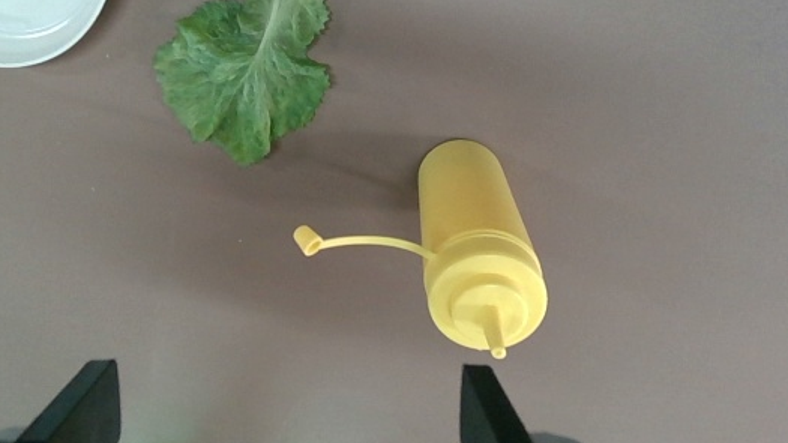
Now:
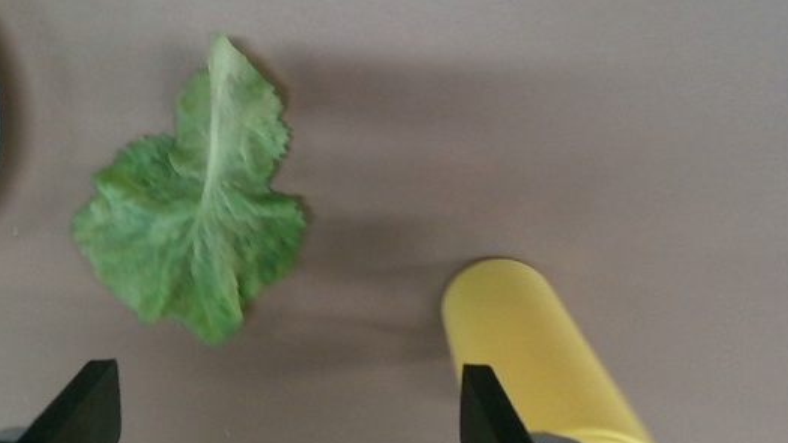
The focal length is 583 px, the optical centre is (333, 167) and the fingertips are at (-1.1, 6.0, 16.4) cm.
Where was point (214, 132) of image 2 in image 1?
[276, 2]
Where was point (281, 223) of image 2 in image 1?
[311, 83]
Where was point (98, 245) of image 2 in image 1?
[170, 76]
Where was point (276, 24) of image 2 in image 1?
out of view
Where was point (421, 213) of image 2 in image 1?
[418, 98]
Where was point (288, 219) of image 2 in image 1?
[318, 81]
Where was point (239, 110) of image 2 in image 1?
out of view
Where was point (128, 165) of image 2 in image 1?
[203, 19]
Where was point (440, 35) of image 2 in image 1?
out of view
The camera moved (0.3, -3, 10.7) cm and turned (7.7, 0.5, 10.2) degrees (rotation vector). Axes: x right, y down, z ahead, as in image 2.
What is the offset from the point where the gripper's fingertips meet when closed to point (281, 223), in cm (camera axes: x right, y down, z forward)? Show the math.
Same point in image 1: (311, 83)
Lens distortion: small
With the camera's turn undone = (311, 83) rotated by (-7.7, -0.5, -10.2) degrees = (299, 167)
Disparity in y = 167 - 223 = -56 px
Pixels from centre = 167 - 167 = 0 px
Depth = (focal length × move down - pixels from centre × move ahead) / disparity = (583 × (-3) - 0 × 10.7) / (-56) = (-1749 - 0) / (-56) = -1749 / (-56) = 31.2 cm
Right of the camera = (x - centre x) × depth / focal length = (281 - 333) × 31.2 / 583 = -2.8 cm
Down from the camera = (y - centre y) × depth / focal length = (223 - 167) × 31.2 / 583 = 3.0 cm
From the fingertips = (right, down, depth) - fingertips = (-2.8, 3.0, 31.2) - (-1.1, 6.0, 16.4) = (-1.7, -3.0, 14.8) cm
Between the fingers? no
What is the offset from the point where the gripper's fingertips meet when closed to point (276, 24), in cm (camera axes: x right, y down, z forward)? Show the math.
Same point in image 1: out of view, so can't triangulate
Depth by eye ≈ 30.0 cm
Right of the camera = (x - centre x) × depth / focal length = (276 - 333) × 30.0 / 583 = -2.9 cm
Down from the camera = (y - centre y) × depth / focal length = (24 - 167) × 30.0 / 583 = -7.4 cm
From the fingertips = (right, down, depth) - fingertips = (-2.9, -7.4, 30.0) - (-1.1, 6.0, 16.4) = (-1.8, -13.4, 13.6) cm
Between the fingers? no
